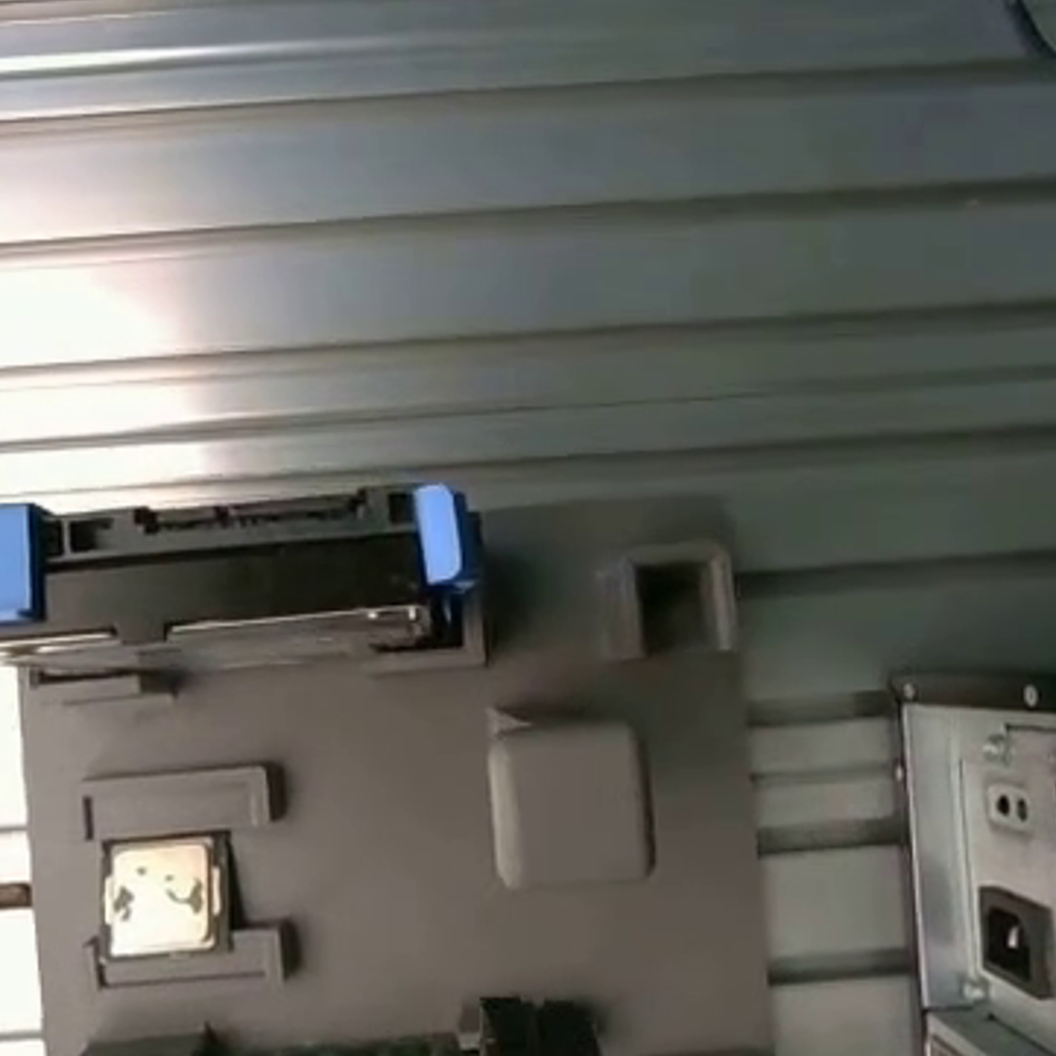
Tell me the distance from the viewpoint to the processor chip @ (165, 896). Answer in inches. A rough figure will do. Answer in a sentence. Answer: From where the picture was taken, the processor chip @ (165, 896) is about 13 inches away.
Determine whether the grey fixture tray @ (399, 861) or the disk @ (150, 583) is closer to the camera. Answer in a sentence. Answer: Between the grey fixture tray @ (399, 861) and the disk @ (150, 583), the one more in the foreground is the disk.
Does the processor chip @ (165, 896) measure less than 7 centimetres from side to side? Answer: yes
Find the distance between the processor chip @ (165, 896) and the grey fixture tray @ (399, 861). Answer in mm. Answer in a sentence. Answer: Measured in 3D, the distance from the processor chip @ (165, 896) to the grey fixture tray @ (399, 861) is 69 millimetres.
